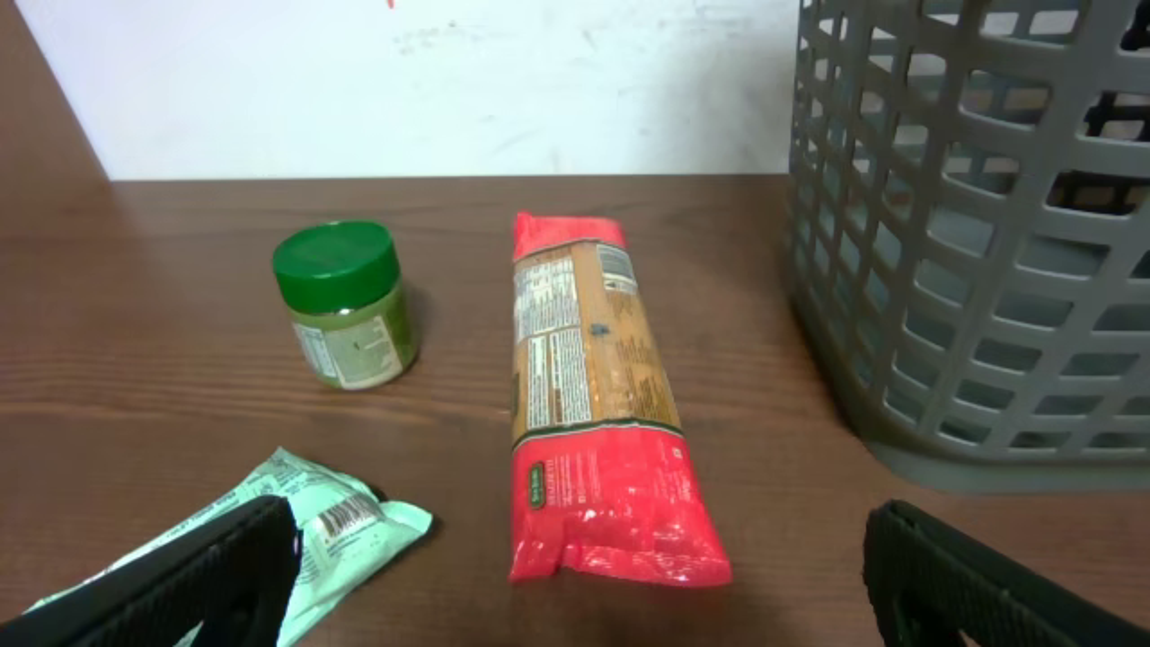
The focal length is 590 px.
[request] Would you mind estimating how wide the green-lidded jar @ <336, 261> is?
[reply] 61 mm
